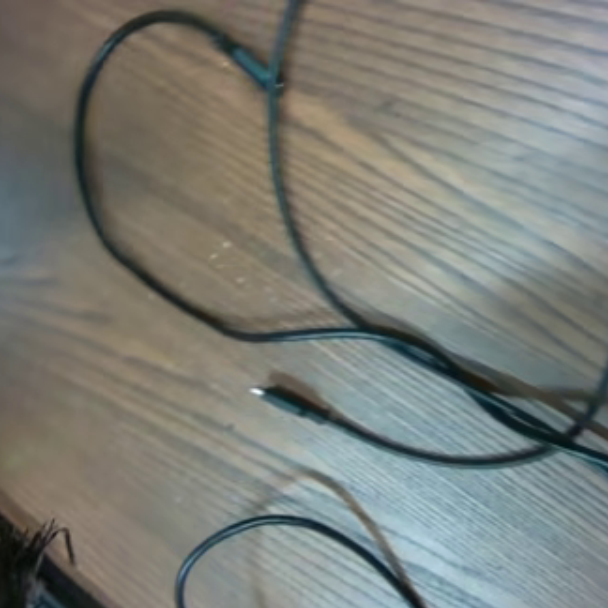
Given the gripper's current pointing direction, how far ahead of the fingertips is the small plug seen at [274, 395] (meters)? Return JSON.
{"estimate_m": 0.208}
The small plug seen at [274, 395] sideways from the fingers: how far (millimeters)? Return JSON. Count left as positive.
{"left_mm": 35}
